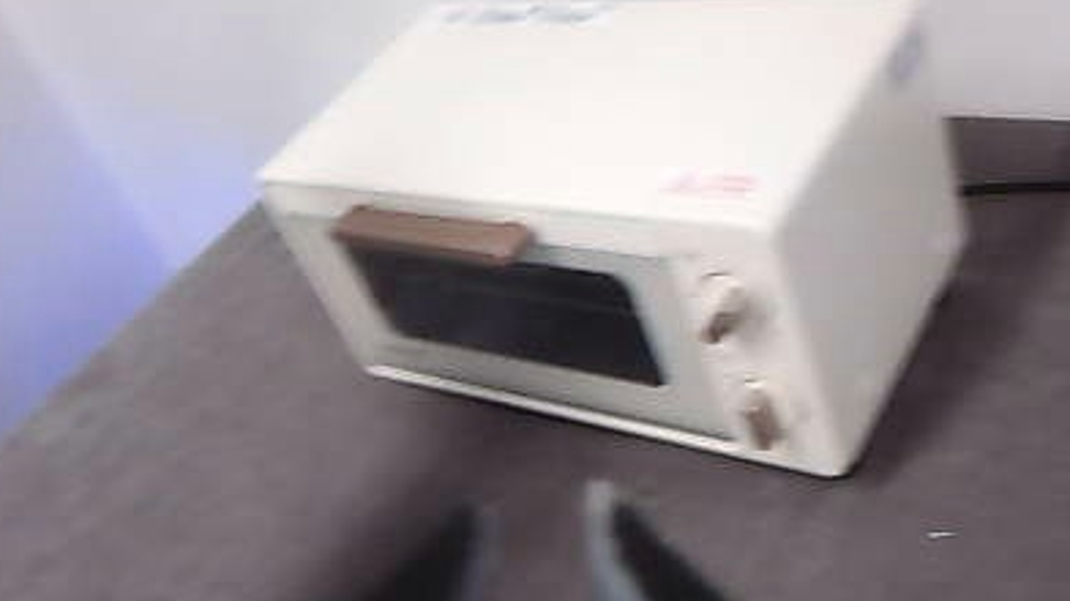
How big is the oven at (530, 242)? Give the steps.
Real span ≈ 42.5 cm
Edge pixels: (289, 248), (966, 233)
Span in pixels = √((966 − 289)² + (248 − 233)²) = 677 px
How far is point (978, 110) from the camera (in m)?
0.90
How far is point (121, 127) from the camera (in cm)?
153.8
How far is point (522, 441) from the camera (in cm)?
79.8
